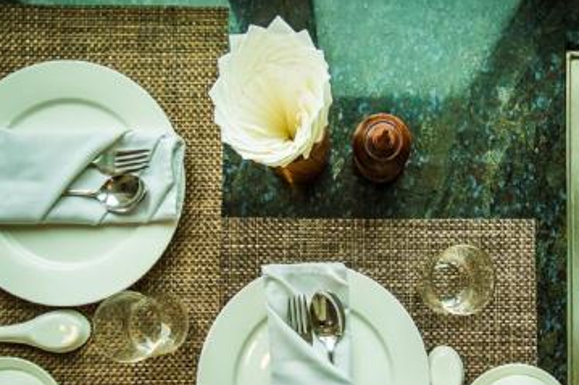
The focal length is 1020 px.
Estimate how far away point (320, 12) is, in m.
1.134
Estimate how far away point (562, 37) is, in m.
1.150
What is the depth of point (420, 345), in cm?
107.6
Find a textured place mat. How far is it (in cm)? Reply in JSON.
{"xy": [195, 244], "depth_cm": 109.8}
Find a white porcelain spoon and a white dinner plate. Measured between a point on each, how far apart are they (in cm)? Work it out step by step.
White porcelain spoon: at (39, 332), depth ~ 106.9 cm
White dinner plate: at (65, 247), depth ~ 108.2 cm
Gap across the image ~ 9.3 cm
Depth gap = 108.2 - 106.9 = 1.3 cm
Straight-line distance = sqrt(gap across the image**2 + depth gap**2) = sqrt(9.3**2 + 1.3**2) = 9.4 cm
